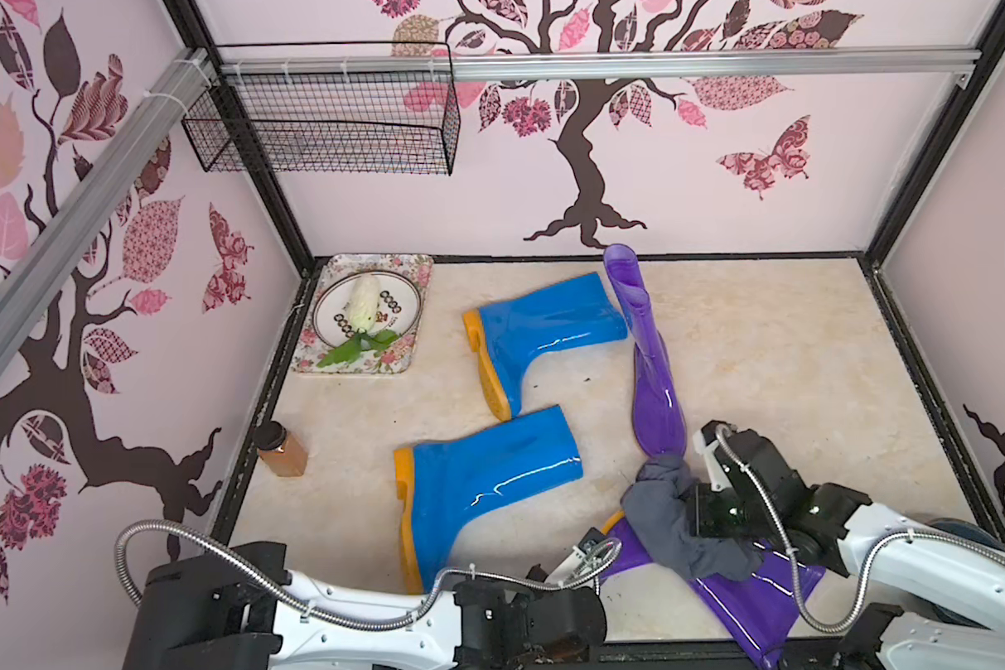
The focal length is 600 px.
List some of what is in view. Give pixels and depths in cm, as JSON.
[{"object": "white flower with leaves", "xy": [364, 295], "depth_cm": 110.8}, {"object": "patterned plate", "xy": [398, 305], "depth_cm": 114.3}, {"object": "floral tray", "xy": [315, 349], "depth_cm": 108.6}, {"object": "brown bottle black cap", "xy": [283, 453], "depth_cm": 87.6}]
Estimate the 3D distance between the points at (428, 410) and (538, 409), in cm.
18.5
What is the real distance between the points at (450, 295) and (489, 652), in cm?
72.9
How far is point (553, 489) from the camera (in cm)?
91.5
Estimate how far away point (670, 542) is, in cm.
76.3
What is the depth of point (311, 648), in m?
0.453
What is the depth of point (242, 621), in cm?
47.3
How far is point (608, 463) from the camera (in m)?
0.952
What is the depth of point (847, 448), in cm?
96.9
